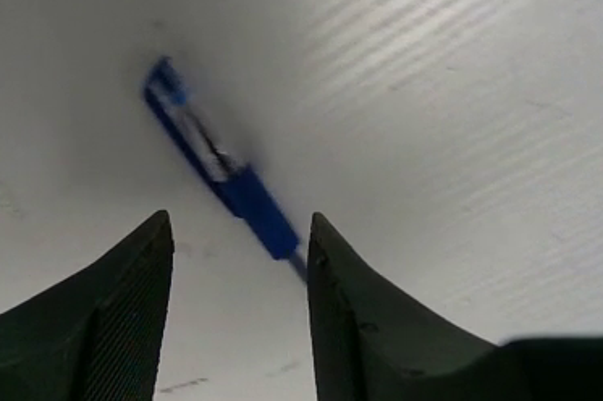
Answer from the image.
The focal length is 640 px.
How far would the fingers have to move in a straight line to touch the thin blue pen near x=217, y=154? about 32 millimetres
